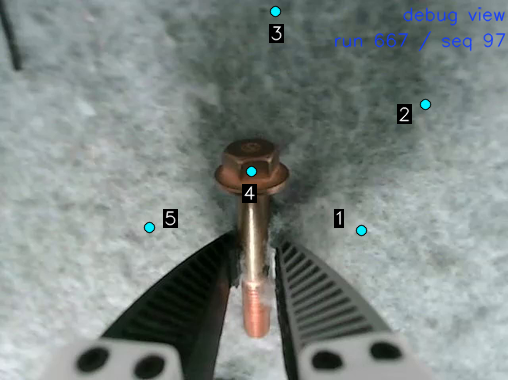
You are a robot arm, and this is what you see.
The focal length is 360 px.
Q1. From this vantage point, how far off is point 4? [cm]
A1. 9.5 centimeters.

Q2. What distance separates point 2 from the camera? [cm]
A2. 10.2 centimeters.

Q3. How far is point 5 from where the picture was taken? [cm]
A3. 11.7 centimeters.

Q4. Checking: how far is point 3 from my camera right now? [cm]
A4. 9.2 centimeters.

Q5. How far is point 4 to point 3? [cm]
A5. 4.1 centimeters.

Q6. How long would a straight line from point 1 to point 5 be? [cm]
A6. 6.9 centimeters.

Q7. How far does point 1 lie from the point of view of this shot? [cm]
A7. 11.9 centimeters.

